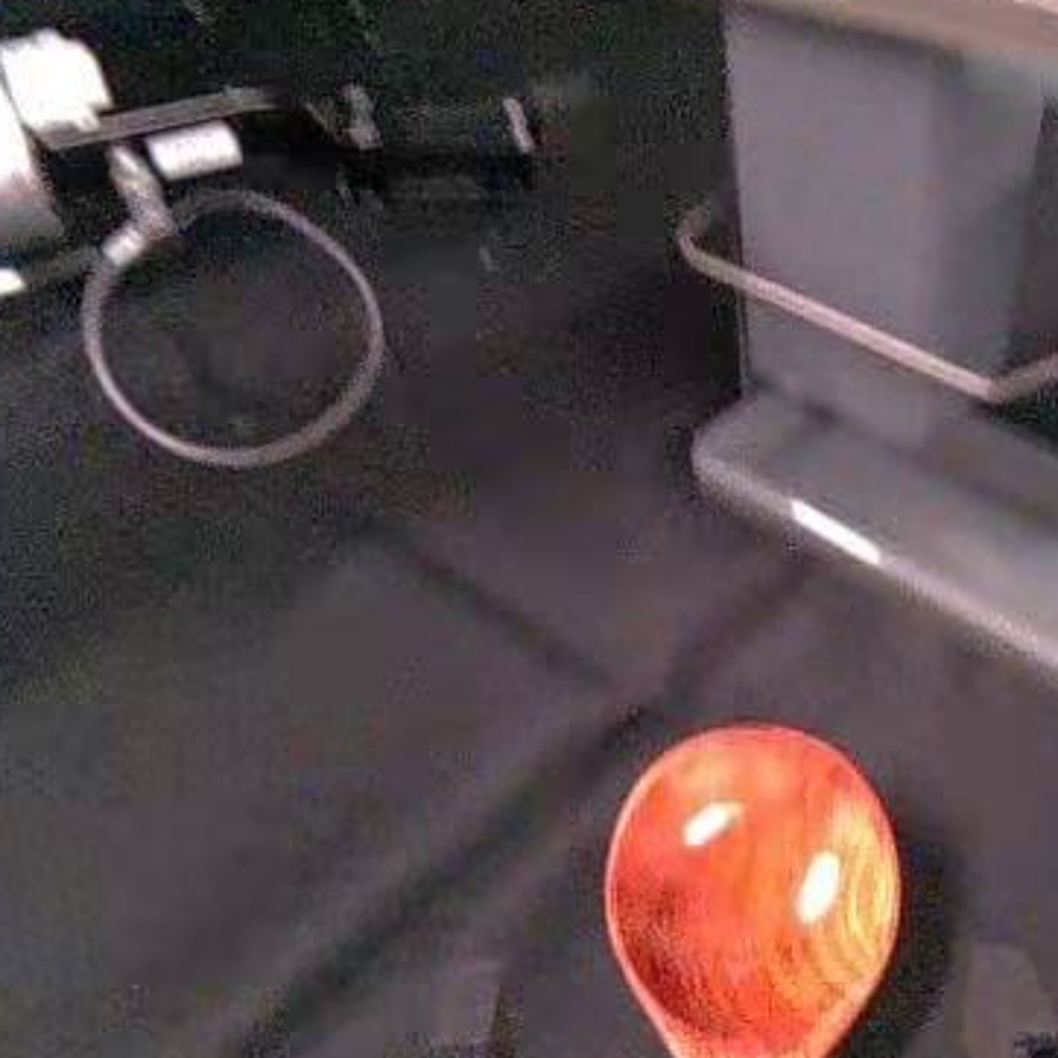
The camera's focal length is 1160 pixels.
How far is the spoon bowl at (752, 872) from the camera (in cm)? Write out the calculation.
Physical size ~ 5.3 cm
Edges: (647, 1007), (895, 921)
Size in pixels = sqrt((895 - 647)**2 + (1007 - 921)**2) = 262 px
Depth = focal length * physical size / size in pixels = 1160 * 5.3 / 262 = 23.5 cm
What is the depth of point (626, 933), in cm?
23.7
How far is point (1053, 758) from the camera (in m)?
0.277
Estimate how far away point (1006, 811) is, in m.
0.269
